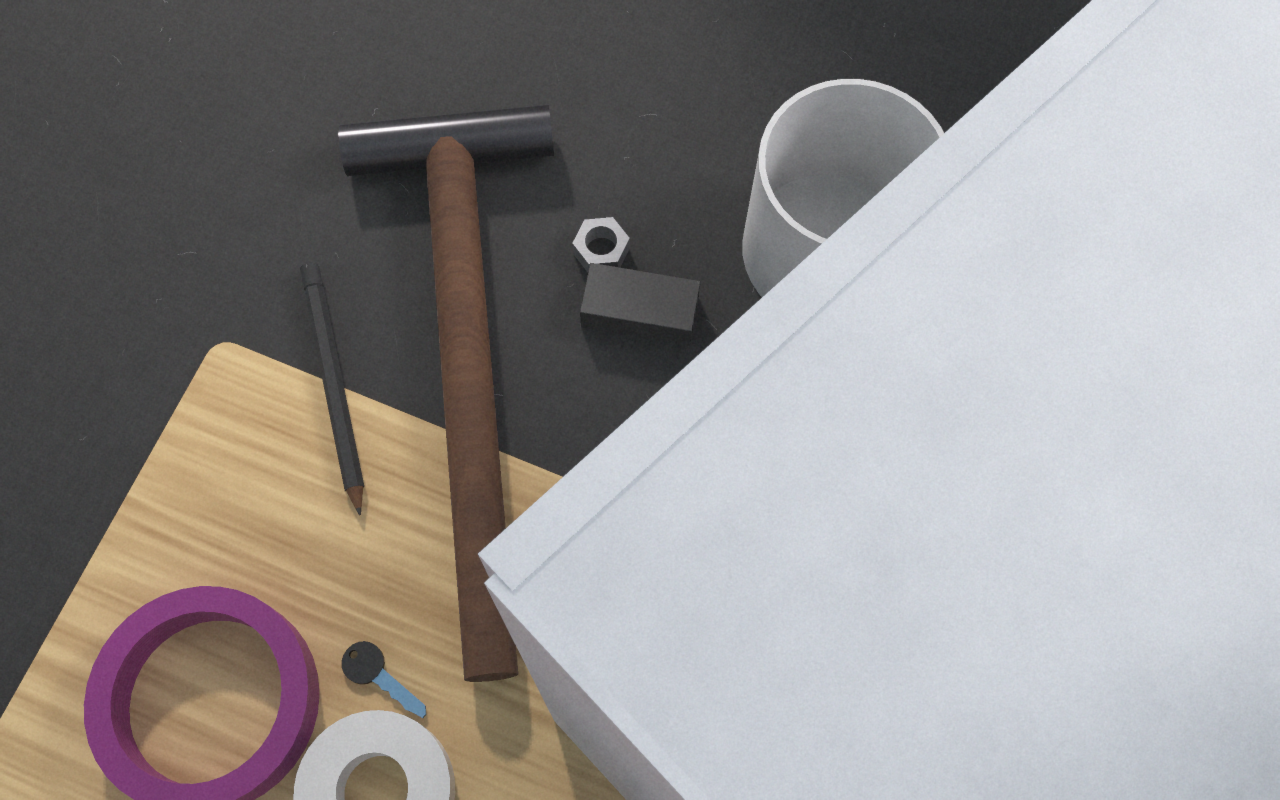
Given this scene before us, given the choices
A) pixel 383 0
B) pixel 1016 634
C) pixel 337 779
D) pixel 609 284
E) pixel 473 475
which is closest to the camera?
pixel 1016 634

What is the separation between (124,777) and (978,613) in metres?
0.424

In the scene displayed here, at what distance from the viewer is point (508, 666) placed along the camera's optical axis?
1.964 ft

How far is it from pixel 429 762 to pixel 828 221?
34.0 cm

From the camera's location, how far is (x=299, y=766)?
58.6cm

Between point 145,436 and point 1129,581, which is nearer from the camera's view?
point 1129,581

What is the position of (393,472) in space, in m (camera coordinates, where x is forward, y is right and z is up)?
(0.651, -0.122, -0.036)

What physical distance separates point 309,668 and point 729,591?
0.348m

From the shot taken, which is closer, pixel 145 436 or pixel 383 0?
pixel 145 436

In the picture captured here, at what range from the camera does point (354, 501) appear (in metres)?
0.638

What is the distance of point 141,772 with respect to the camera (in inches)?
22.81

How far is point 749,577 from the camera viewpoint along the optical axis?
311 mm

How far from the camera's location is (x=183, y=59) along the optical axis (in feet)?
2.399

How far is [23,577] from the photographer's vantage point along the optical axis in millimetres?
634

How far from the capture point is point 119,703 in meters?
0.600

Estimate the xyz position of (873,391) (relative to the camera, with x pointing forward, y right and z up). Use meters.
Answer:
(0.327, 0.058, 0.002)

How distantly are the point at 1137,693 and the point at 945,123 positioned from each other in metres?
0.476
